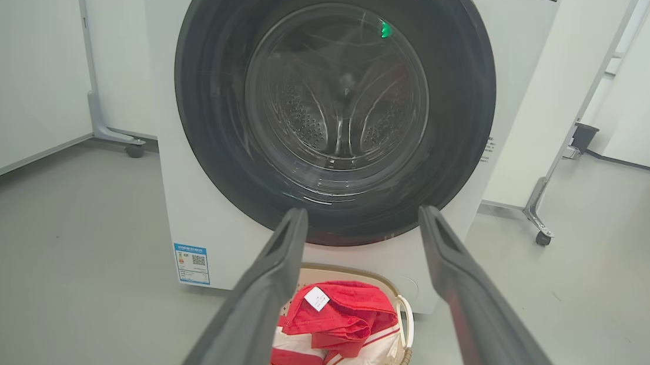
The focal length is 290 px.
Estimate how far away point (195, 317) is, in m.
0.556
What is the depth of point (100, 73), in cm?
96.3
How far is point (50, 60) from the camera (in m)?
0.813
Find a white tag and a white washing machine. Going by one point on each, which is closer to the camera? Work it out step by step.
White tag: at (317, 298), depth ~ 42.7 cm
White washing machine: at (340, 65), depth ~ 48.4 cm
Depths: 42.7 < 48.4
Closer to the camera: white tag
